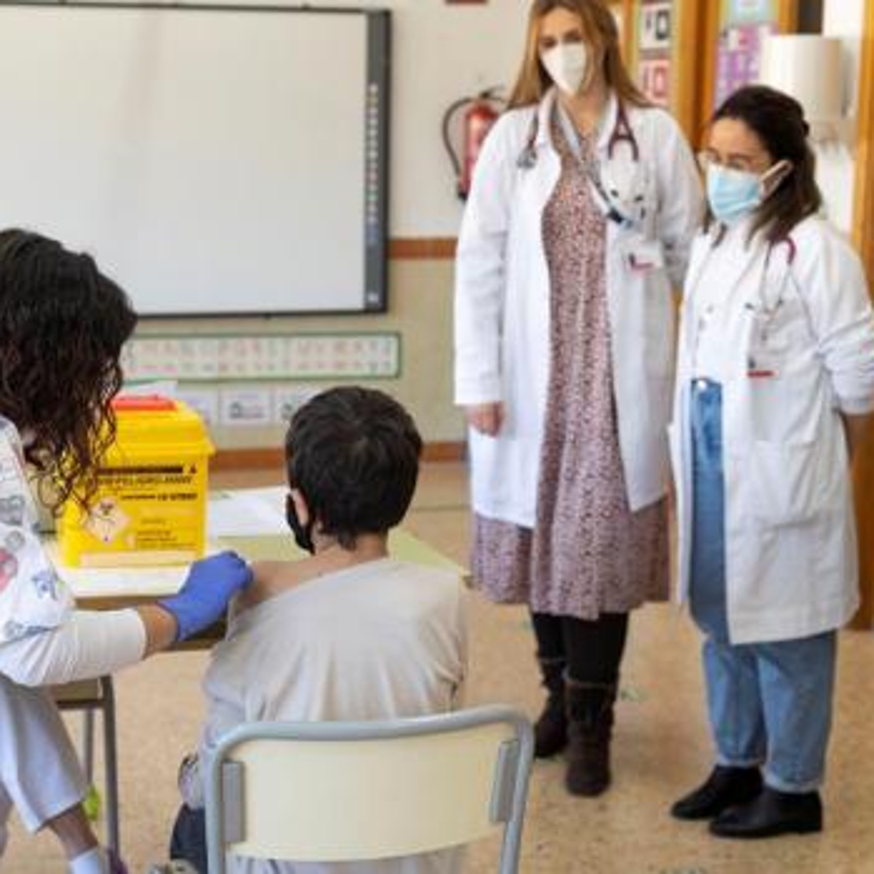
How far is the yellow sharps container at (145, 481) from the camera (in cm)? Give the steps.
Edges: (135, 394), (135, 566)
Real span: about 24.0 cm
Span in pixels = 566 - 394 = 172 px
Focal length: about 1800 px
Depth = focal length * real span / span in pixels = 1800 * 24.0 / 172 = 251.2 cm
